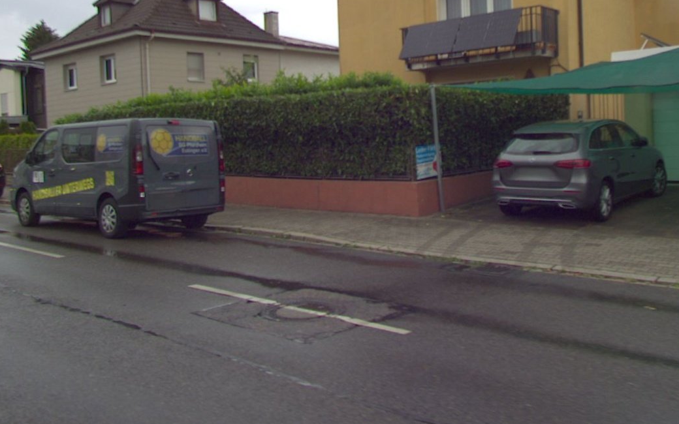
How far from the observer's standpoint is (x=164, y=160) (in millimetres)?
10705

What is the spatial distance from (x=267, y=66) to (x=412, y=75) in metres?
16.0

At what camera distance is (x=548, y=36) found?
16.0 m

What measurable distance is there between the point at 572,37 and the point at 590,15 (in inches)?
54.3

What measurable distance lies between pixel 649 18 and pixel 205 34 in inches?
760

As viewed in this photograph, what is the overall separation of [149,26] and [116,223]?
65.5 feet

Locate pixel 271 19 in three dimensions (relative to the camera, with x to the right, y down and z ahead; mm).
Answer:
(-3627, -10046, 34159)

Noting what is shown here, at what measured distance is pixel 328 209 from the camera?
13.0 metres

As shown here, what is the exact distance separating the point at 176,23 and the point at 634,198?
2366 centimetres

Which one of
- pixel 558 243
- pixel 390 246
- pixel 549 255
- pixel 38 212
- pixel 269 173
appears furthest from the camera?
pixel 269 173

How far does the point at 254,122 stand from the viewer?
13.9 metres

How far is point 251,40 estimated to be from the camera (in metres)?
32.3

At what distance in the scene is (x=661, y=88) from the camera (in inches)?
367

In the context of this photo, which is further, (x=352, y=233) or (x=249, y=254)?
(x=249, y=254)

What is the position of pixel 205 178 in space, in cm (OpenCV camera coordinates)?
(-230, -57, 1131)

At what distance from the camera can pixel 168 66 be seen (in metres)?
29.1

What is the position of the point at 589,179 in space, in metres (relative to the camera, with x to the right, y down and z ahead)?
(3.76, -0.47, 9.73)

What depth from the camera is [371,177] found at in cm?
1241

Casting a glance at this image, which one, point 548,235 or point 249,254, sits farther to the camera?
point 249,254

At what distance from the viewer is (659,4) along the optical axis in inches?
760

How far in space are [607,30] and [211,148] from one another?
41.5 ft

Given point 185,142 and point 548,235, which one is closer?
point 548,235

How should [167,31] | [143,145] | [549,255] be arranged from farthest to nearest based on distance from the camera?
[167,31] > [143,145] > [549,255]
